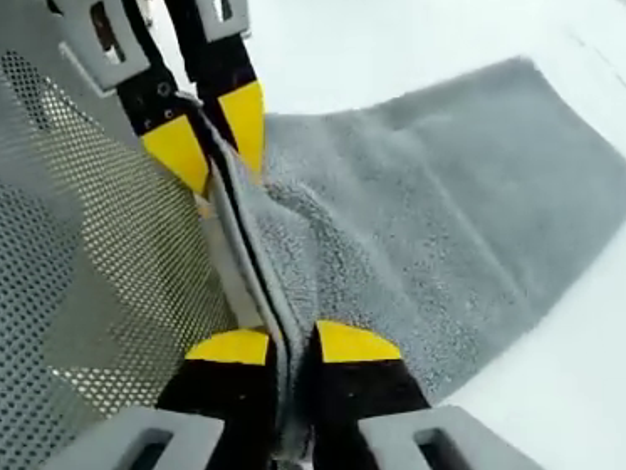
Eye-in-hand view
the depth at pixel x=514, y=318 in millimetres? Leave out the unit.
188
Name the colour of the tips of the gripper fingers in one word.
Yellow
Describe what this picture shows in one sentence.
Two black grippers with yellow tips pinch the edge of a grey towel over a white surface, with a grey mesh material on the left.
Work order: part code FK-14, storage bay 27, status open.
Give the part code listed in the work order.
The part code listed is FK-14.
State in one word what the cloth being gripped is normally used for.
Drying
